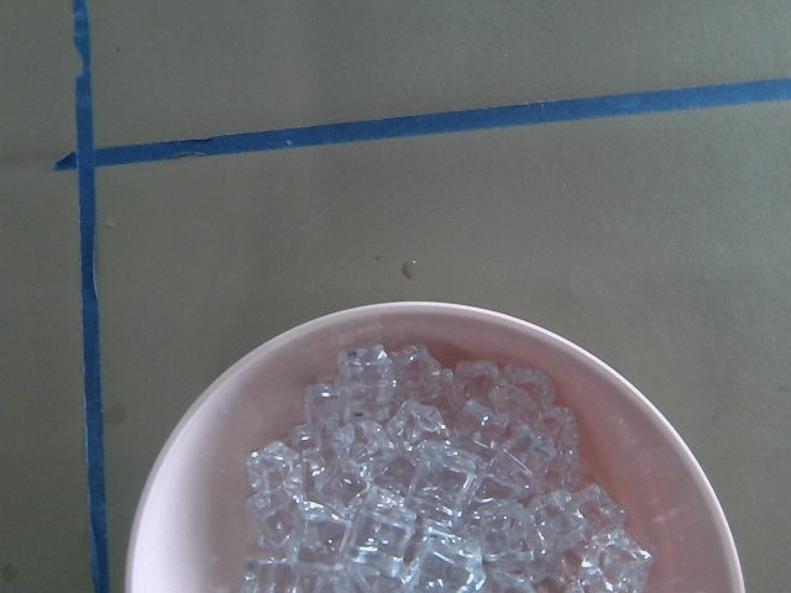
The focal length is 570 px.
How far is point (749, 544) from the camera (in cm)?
26.8
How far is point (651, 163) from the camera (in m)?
0.276
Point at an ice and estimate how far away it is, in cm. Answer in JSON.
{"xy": [265, 575], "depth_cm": 24.8}
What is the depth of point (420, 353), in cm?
24.2
